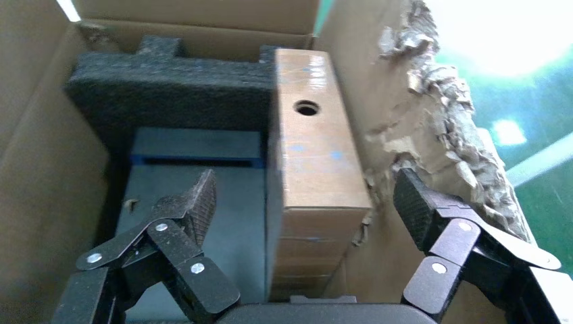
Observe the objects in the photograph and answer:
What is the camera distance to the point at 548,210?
1.28m

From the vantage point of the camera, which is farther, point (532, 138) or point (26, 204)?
point (532, 138)

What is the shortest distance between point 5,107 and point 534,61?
7.911 feet

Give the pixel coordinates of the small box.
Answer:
(314, 155)

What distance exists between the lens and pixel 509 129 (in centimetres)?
154.1

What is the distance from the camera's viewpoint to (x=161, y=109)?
0.35 meters

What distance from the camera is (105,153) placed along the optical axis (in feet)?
1.29

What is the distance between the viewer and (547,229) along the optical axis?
1236 mm

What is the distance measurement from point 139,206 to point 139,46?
18.8 cm

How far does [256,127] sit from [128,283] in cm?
30.1

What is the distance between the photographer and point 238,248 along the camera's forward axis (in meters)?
0.35

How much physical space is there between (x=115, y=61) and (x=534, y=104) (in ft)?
6.88

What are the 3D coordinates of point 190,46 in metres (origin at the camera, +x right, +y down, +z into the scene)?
(-0.127, -0.154, 0.378)

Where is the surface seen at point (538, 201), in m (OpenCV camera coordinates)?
(1.104, 0.160, 1.289)

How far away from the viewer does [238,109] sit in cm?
35.5

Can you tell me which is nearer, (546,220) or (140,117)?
(140,117)

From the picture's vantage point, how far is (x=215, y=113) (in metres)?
0.36

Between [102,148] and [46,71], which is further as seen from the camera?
[102,148]
